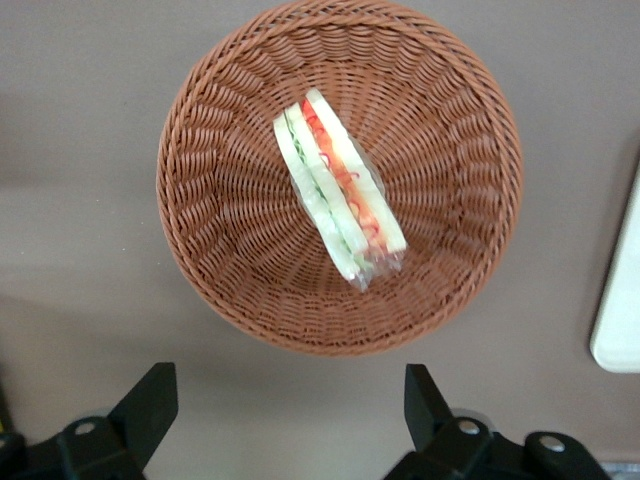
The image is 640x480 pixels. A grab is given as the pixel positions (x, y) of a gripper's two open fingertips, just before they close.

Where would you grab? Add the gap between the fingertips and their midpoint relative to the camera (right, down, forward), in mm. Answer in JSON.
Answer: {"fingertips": [[296, 239], [411, 192]], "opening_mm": 85, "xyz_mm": [20, -20, 268]}

